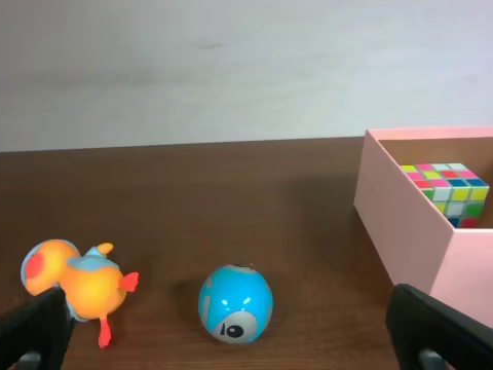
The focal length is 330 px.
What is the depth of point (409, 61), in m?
0.551
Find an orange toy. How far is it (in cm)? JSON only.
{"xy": [88, 276], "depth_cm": 27.3}
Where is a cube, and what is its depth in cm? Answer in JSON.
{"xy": [447, 181], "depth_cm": 35.6}
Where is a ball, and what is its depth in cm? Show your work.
Position in the image: (234, 293)
Edges: (235, 265), (235, 342)
Apparent size = 342 − 265 = 77 px
Actual size ≈ 5.6 cm
Distance from the camera = focal length × actual size / apparent size = 330 × 5.6 / 77 = 24.0 cm
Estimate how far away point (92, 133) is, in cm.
61.3
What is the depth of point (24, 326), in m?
0.075
